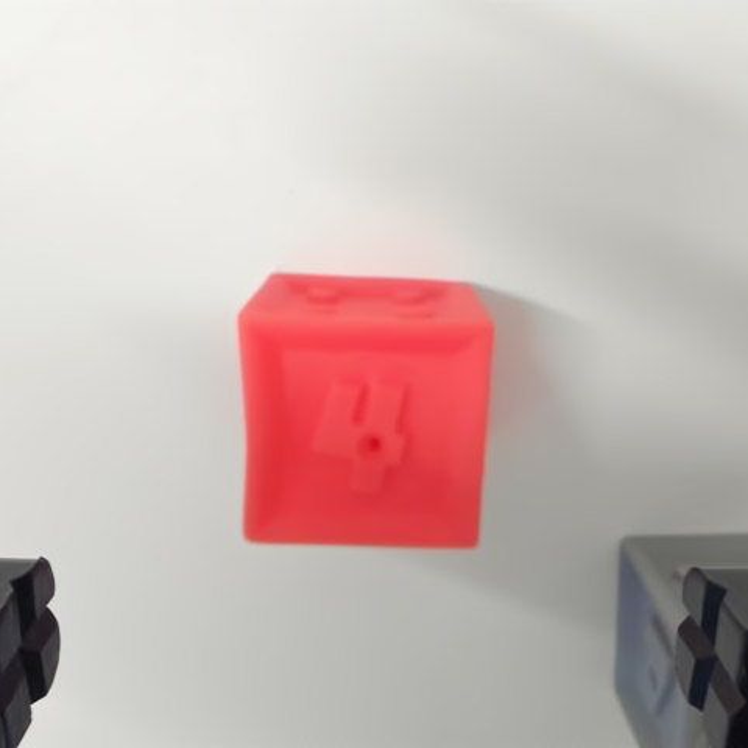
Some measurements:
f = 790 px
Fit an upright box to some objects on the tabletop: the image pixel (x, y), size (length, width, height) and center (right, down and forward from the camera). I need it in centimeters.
- red rubber block: [366, 399], [5.3, 5.2, 5.2], [-0.1, 0.5, 19.4] cm

